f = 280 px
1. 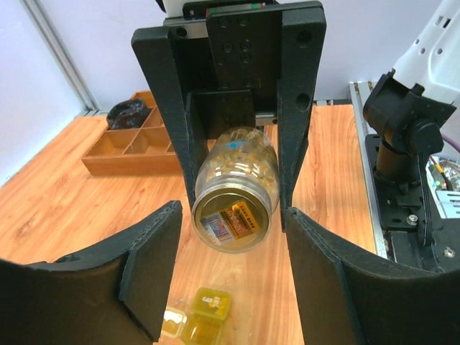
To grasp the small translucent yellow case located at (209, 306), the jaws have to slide left.
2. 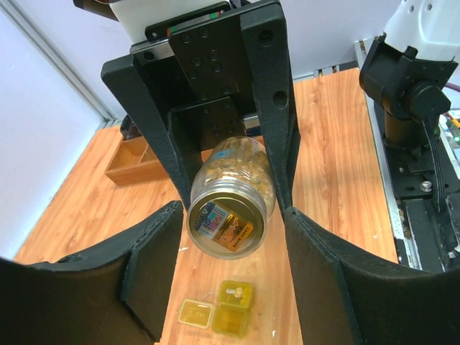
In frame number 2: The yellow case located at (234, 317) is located twenty-three centimetres from the end effector's fingertips.
